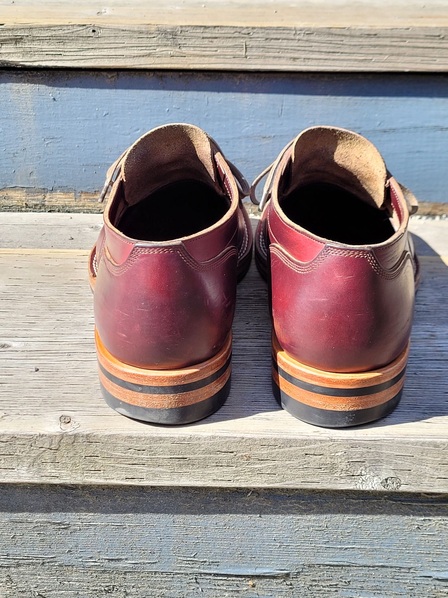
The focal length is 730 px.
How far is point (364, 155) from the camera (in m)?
0.451
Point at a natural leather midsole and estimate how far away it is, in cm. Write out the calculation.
Position in the image: (337, 383)
Endpoints: (272, 376), (401, 388)
Size in the image = sqrt((401 - 272)**2 + (388 - 376)**2) = 130 px
True size ~ 7.0 cm
Distance = focal length * true size / size in the image = 730 * 7.0 / 130 = 39.3 cm
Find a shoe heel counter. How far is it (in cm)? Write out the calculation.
Position in the image: (341, 308)
Endpoints: (271, 296), (411, 320)
Size in the image = sqrt((411 - 271)**2 + (320 - 296)**2) = 142 px
True size ~ 7.4 cm
Distance = focal length * true size / size in the image = 730 * 7.4 / 142 = 38.0 cm
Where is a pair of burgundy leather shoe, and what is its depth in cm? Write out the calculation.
Position in the image: (297, 255)
Endpoints: (89, 272), (416, 279)
Size in the image = sqrt((416 - 89)**2 + (279 - 272)**2) = 327 px
True size ~ 17.8 cm
Distance = focal length * true size / size in the image = 730 * 17.8 / 327 = 39.7 cm
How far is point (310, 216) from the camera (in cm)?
49.2
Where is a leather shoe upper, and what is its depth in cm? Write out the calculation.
Position in the image: (338, 252)
Endpoints: (322, 127), (351, 370)
Size in the image = sqrt((351 - 322)**2 + (370 - 127)**2) = 245 px
True size ~ 13.4 cm
Distance = focal length * true size / size in the image = 730 * 13.4 / 245 = 39.9 cm
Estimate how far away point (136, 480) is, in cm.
40.2
